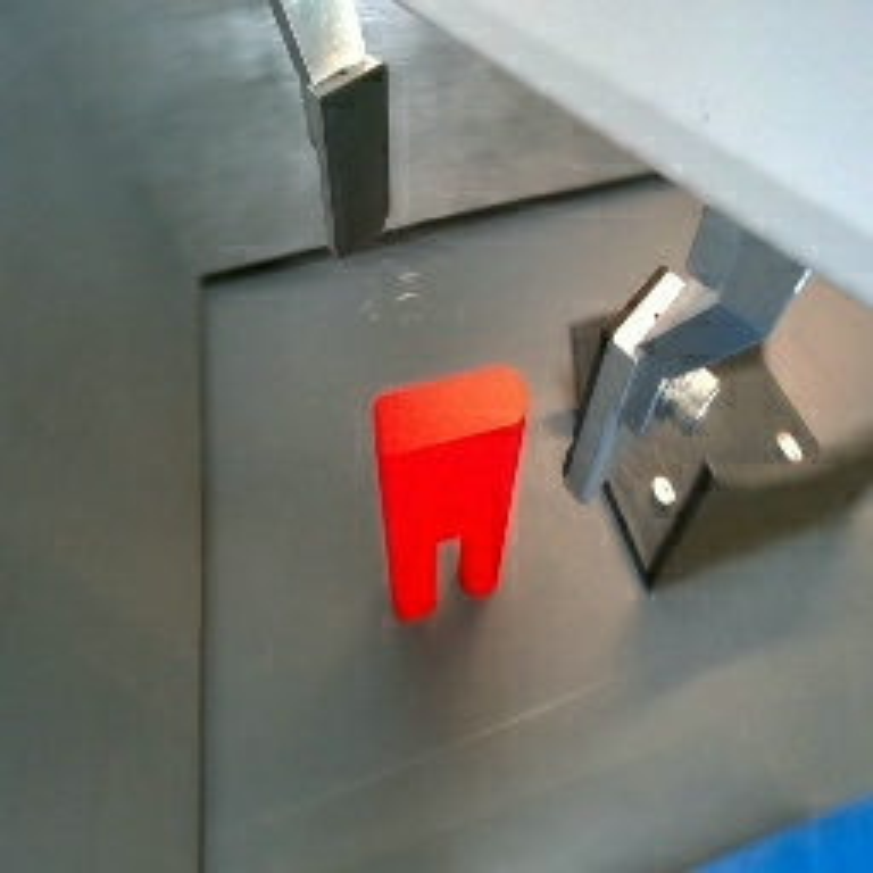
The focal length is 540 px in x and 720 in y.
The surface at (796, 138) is 0.207 metres above the work surface.
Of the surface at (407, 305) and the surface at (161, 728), the surface at (407, 305) is lower.
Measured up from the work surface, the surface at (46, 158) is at 0.078 metres.
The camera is 0.238 metres above the work surface.
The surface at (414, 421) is 0.101 metres above the work surface.
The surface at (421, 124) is 0.044 metres above the work surface.
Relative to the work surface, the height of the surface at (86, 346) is 0.054 metres.
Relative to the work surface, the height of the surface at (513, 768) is 0.000 metres.
